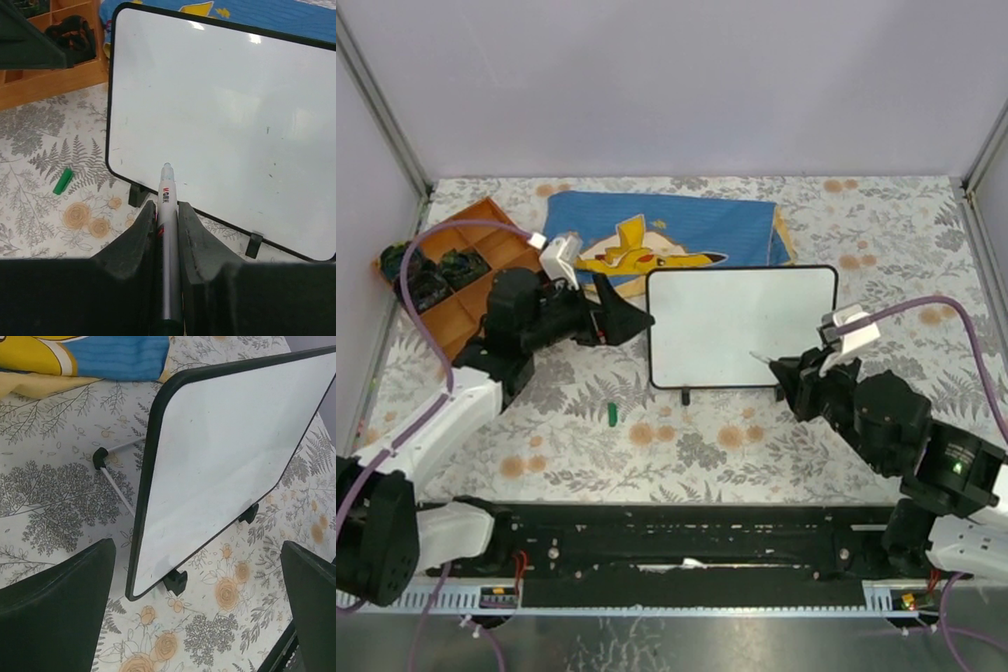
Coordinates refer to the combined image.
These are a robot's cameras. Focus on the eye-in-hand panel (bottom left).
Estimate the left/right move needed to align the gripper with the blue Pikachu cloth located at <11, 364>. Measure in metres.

left 0.169 metres

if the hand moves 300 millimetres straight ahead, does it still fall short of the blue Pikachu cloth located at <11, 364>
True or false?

false

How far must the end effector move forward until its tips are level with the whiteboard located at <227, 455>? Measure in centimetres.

10.7 centimetres

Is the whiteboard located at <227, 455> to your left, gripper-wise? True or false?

false

